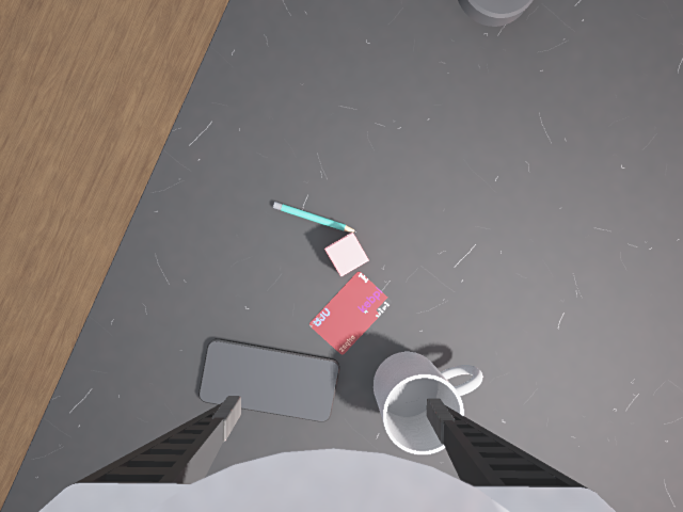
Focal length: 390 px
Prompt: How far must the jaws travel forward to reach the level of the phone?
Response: Roughly 292 mm.

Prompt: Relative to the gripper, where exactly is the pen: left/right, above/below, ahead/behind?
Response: Roughly 27 mm left, 99 mm up and 290 mm forward.

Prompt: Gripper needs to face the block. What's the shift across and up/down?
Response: 11 mm right and 57 mm up, then it's aligned.

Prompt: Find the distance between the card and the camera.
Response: Depth: 456 mm.

